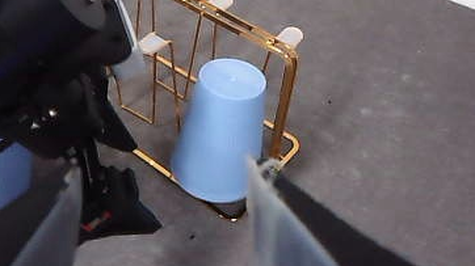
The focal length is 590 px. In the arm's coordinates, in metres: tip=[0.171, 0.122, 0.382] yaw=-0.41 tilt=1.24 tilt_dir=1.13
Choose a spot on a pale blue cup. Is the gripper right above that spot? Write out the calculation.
Pale blue cup: at (223, 121)
Where the gripper would land: below the picture
Error right in the picture ≈ 0.059 m
Error up in the picture ≈ 0.241 m
Picture right, in the arm's axes = (cos(yaw), sin(yaw)) = (cos(-0.41), sin(-0.41)) = (0.917, -0.399)
Picture up, in the arm's axes = (-sin(yaw), cos(yaw)) = (0.399, 0.917)
Move = error right · picture right + error up · picture up = 0.059 · (0.917, -0.399) + 0.241 · (0.399, 0.917) = (0.150, 0.197) m
Goal = tip + move = (0.171, 0.122) + (0.150, 0.197) = (0.321, 0.319) m
Distance to move = √(0.150² + 0.197²) = 0.248 m
Lined up (within 0.02 m)? 0.248 ≥ 0.02, so no
